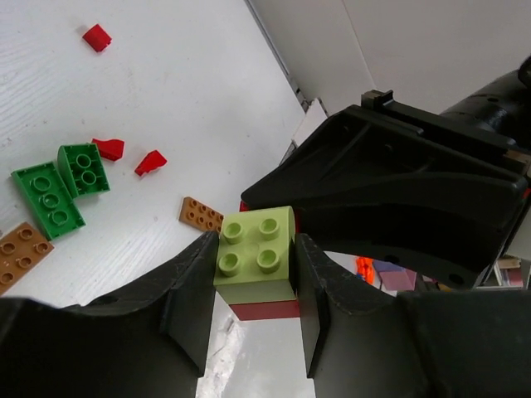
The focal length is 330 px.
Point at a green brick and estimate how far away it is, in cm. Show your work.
Location: (257, 238)
Endpoints: (253, 211), (254, 302)
Apparent span = sqrt((254 - 253)**2 + (302 - 211)**2) = 91 px
Actual span ~ 4.0 cm
Distance from the camera = focal length * actual span / apparent span = 330 * 4.0 / 91 = 14.5 cm
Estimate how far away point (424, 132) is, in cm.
16.8
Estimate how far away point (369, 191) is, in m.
0.155
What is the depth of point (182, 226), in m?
0.400
